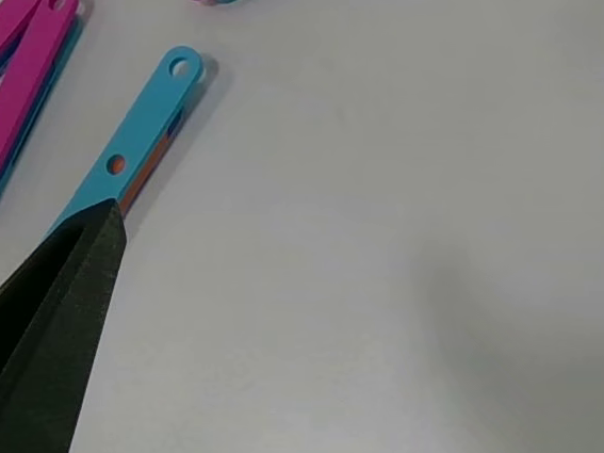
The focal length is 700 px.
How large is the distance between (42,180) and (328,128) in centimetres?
13.8

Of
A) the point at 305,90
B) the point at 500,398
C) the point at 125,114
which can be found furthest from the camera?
the point at 125,114

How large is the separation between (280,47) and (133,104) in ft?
0.241

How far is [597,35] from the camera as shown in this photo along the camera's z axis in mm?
261

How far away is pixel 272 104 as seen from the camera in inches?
11.69

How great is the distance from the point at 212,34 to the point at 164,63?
0.093 feet

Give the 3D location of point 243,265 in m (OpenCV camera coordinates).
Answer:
(-0.023, 0.016, 0.279)

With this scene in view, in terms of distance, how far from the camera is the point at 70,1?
33.5cm

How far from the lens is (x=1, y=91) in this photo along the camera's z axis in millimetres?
333

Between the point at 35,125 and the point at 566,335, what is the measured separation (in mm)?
255

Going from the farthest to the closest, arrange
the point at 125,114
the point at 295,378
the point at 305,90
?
the point at 125,114 > the point at 305,90 > the point at 295,378

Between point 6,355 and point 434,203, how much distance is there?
19.3 cm

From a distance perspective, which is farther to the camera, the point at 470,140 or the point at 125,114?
the point at 125,114

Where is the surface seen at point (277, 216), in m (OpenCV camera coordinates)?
(-0.010, -0.004, 0.281)

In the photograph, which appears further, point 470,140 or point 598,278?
point 470,140

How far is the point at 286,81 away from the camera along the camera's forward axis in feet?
0.980

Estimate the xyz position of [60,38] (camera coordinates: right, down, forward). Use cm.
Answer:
(-11.3, -8.8, 33.3)

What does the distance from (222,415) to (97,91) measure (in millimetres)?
164

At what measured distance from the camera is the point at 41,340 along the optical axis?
92 millimetres

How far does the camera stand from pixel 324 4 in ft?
0.997

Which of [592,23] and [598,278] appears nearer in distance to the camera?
[598,278]

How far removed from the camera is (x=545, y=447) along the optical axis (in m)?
0.223

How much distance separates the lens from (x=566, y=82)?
259mm
